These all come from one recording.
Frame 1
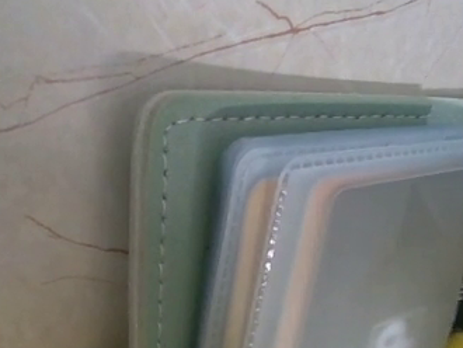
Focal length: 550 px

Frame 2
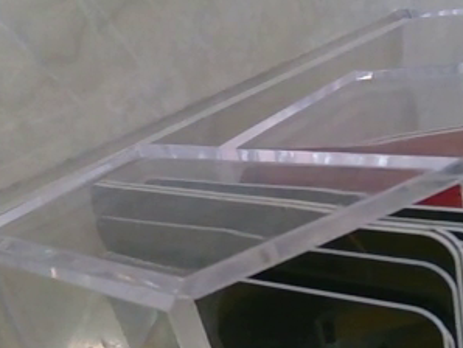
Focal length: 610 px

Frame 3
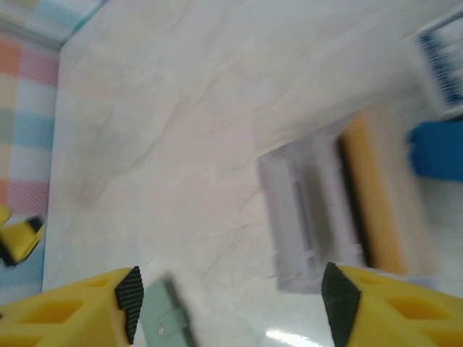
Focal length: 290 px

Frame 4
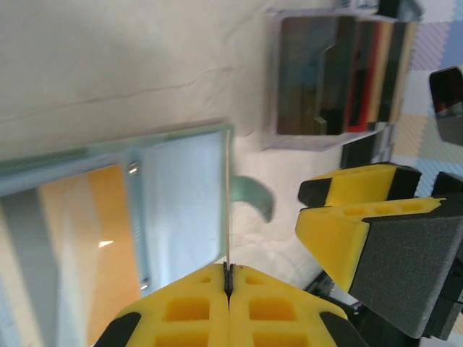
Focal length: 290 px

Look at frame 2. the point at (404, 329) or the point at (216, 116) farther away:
The point at (216, 116)
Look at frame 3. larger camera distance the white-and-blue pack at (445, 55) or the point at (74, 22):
The point at (74, 22)
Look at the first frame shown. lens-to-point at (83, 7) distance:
6.5 centimetres
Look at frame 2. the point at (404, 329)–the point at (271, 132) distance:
4.3 centimetres
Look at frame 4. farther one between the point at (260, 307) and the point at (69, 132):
The point at (69, 132)
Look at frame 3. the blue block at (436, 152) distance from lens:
16.1 centimetres
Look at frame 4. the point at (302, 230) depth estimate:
14.7 centimetres
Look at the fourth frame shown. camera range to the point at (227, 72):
18.9 centimetres
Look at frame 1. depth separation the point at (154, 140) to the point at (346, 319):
2.5 centimetres
